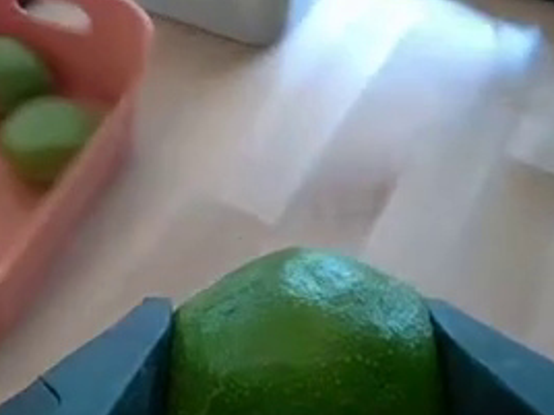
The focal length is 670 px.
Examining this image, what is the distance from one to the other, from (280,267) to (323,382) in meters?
0.022

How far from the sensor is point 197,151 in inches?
15.35

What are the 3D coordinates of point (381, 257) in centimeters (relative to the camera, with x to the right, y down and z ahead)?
(5.4, 2.6, 35.5)

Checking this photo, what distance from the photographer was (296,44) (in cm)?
46.5

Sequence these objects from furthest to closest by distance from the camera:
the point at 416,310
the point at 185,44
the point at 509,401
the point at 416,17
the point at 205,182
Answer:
1. the point at 416,17
2. the point at 185,44
3. the point at 205,182
4. the point at 416,310
5. the point at 509,401

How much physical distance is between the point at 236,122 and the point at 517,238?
173 millimetres

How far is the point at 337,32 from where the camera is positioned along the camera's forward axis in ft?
1.569

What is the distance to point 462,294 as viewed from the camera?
0.344m

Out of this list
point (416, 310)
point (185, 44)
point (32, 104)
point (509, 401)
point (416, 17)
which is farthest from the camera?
point (416, 17)

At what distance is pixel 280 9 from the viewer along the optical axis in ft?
1.440

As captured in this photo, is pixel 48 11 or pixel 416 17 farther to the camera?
pixel 416 17

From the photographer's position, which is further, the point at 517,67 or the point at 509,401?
the point at 517,67

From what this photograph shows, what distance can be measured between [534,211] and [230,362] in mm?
332

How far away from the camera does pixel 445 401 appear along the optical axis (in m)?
0.090

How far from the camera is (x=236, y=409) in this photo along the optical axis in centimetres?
8.7

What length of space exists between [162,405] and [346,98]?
0.360 metres

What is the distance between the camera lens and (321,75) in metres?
0.446

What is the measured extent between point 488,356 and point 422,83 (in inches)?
15.16

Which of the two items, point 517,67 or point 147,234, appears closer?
point 147,234

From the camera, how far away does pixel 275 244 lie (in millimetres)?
353

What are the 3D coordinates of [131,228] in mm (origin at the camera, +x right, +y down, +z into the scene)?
(-77, 11, 350)

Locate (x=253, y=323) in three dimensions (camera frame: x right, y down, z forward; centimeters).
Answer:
(-0.3, 1.6, 9.4)

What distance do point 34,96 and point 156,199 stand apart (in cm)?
9.3
